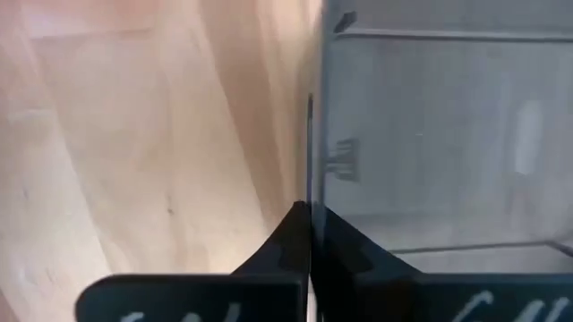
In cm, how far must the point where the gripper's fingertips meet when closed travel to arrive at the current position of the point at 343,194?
6.5

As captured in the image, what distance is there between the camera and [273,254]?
66 millimetres

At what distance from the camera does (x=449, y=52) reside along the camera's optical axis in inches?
6.53

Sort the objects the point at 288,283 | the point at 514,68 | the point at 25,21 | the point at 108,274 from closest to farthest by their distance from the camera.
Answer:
1. the point at 288,283
2. the point at 25,21
3. the point at 108,274
4. the point at 514,68

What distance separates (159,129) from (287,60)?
7.1 cm

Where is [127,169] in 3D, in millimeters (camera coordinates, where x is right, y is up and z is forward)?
(-75, -3, 136)

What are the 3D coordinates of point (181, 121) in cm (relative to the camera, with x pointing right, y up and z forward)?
(-5.0, 2.0, 13.8)

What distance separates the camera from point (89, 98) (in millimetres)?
125

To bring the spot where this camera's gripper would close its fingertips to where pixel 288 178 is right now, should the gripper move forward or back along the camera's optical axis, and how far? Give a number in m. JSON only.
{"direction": "forward", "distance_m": 0.052}

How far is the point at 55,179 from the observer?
129 millimetres

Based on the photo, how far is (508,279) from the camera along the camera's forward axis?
3.6 centimetres

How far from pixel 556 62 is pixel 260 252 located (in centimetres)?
22.5

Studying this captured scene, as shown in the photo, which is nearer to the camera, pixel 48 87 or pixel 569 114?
pixel 48 87

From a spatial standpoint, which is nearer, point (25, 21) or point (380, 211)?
point (25, 21)

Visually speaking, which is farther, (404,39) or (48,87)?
(404,39)

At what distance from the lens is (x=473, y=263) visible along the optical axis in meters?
0.20

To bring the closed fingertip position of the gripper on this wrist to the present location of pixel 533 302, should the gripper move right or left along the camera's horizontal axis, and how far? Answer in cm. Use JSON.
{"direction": "right", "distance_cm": 2.1}

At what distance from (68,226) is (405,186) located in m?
0.18

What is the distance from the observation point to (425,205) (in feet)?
0.61

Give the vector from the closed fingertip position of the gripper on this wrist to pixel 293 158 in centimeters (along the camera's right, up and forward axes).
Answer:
(-0.7, 2.1, 5.0)

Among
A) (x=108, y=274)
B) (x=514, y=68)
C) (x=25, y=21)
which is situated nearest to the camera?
(x=25, y=21)

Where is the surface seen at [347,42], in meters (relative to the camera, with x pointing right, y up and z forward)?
(0.032, 0.064, 0.152)

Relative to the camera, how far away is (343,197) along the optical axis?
17.1cm

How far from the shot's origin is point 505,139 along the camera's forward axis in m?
0.19

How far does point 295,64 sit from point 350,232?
9.8 cm

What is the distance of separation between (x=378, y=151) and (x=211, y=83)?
9.9 centimetres

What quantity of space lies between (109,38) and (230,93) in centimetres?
5.5
